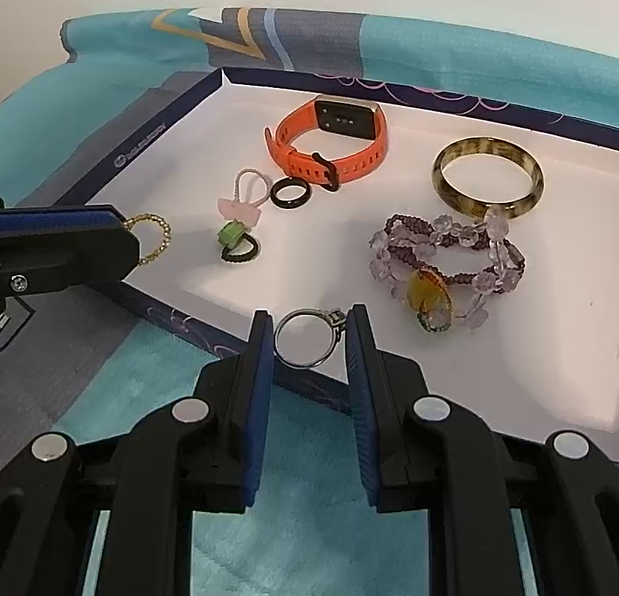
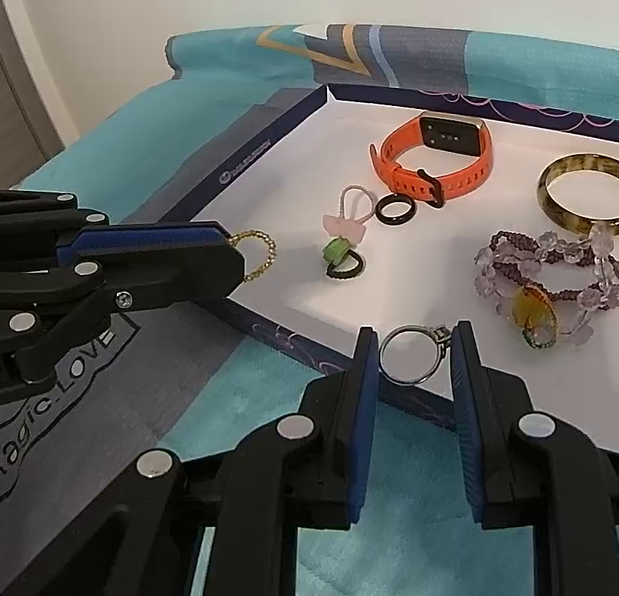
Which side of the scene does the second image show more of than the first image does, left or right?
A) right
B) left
B
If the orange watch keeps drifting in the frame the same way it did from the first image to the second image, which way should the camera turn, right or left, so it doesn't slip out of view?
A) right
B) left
A
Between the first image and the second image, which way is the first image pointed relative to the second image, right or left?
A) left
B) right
B
